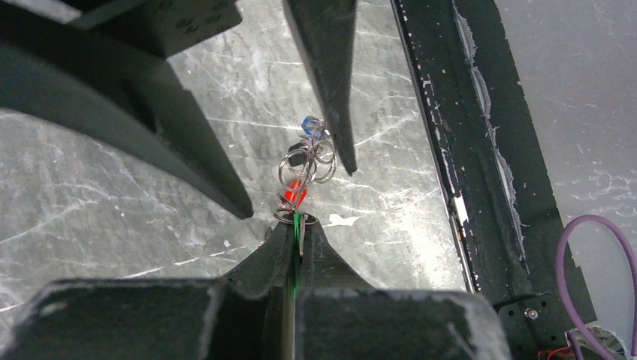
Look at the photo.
<question>is the camera less than 70 cm away from the spot at pixel (409, 141)
Answer yes or no.</question>
<answer>yes</answer>
<question>How far off is the spot at pixel (333, 17) from the spot at pixel (396, 140)? In centimeters, please.</question>
<answer>approx. 30.3 cm</answer>
<question>Answer this for the image: the spot at pixel (167, 107) closer to the camera than the spot at pixel (333, 17)? Answer yes or no.</question>
<answer>no</answer>
<question>what is distance of the spot at pixel (283, 236) to the camera
In centimeters, please.</question>
<answer>approx. 11.1 cm</answer>
<question>How much distance separates the camera from the spot at pixel (95, 167)? In centimeters, please.</question>
<answer>approx. 36.5 cm</answer>
<question>Give me the range from the camera to the spot at pixel (23, 142). In centimeters, please.</question>
<answer>approx. 36.3 cm</answer>
